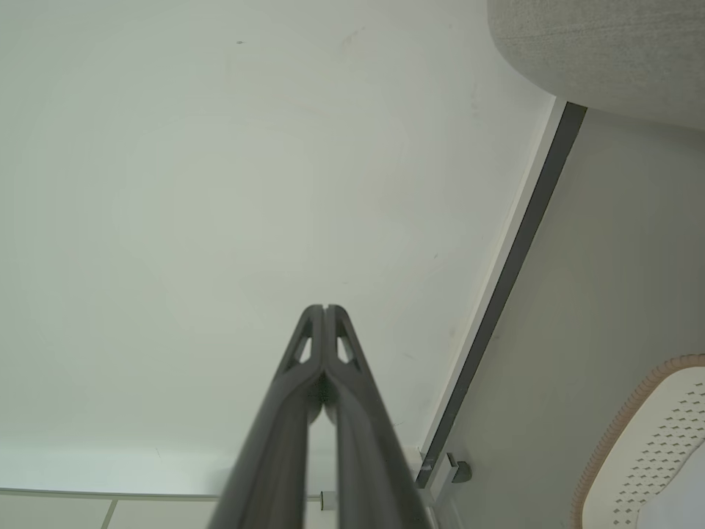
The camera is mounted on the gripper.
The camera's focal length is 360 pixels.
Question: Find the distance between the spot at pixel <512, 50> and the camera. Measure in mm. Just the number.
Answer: 350

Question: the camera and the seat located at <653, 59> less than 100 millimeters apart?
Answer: No

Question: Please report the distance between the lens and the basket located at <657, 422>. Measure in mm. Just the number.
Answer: 380

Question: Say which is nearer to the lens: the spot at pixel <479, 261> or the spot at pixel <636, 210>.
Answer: spot at pixel <636, 210>

